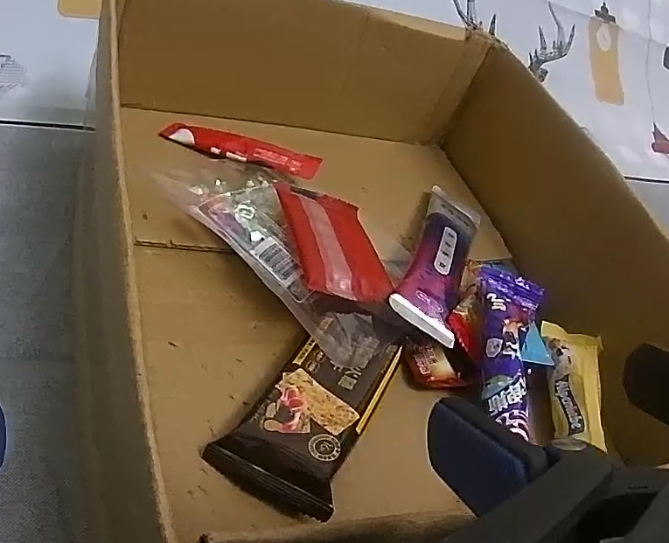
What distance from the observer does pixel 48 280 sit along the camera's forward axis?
0.342m

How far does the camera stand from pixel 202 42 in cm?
40.8

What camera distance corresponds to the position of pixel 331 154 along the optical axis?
0.471 meters

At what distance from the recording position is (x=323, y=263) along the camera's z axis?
0.330 m

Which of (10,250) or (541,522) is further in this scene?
(10,250)

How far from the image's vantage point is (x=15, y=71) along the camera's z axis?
1.500ft

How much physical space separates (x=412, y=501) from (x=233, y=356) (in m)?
0.112

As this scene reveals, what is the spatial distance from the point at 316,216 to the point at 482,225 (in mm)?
159

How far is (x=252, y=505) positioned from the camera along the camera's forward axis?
0.264 metres

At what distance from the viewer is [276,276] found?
1.073ft

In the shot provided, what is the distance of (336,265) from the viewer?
33.4 centimetres

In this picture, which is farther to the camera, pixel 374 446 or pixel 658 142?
pixel 658 142

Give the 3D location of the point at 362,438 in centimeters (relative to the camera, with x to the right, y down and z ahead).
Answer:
(1.5, 8.0, 30.8)

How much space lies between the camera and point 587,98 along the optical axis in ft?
2.524

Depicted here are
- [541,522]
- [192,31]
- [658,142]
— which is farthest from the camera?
[658,142]

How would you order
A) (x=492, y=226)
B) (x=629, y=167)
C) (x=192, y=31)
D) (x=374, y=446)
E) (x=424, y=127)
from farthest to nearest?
1. (x=629, y=167)
2. (x=424, y=127)
3. (x=492, y=226)
4. (x=192, y=31)
5. (x=374, y=446)

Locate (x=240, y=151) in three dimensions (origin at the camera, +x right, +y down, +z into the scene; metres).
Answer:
(-0.060, -0.077, 0.410)

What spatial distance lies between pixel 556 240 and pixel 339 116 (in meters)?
0.186

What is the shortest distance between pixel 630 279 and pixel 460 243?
4.37 inches

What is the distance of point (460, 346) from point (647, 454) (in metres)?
0.130

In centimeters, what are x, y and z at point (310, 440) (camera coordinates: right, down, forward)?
(-0.9, 7.3, 27.6)

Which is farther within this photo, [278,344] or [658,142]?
[658,142]

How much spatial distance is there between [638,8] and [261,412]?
825 mm
